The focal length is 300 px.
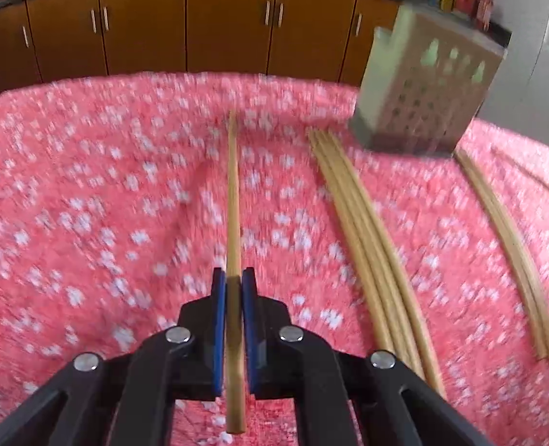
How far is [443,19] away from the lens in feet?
0.55

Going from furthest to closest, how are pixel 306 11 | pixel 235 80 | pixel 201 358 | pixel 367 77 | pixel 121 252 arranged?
pixel 306 11
pixel 235 80
pixel 367 77
pixel 121 252
pixel 201 358

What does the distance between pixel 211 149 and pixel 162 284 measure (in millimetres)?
127

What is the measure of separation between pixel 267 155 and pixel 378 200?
100 millimetres

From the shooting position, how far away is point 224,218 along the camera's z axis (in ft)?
0.64

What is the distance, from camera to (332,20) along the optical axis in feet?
3.67

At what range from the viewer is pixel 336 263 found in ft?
0.61

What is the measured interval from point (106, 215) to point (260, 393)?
16.2 cm

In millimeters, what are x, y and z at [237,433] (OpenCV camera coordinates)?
(-11, 80, 92)

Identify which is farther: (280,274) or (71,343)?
(280,274)

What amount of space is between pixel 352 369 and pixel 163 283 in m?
0.12

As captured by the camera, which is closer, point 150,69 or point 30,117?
point 30,117

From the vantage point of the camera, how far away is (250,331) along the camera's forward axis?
0.279ft

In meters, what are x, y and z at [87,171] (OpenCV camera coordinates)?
(-0.147, -0.040, 0.199)

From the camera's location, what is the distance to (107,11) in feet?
2.85

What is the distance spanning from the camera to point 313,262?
0.18 m

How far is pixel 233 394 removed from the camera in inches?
3.93
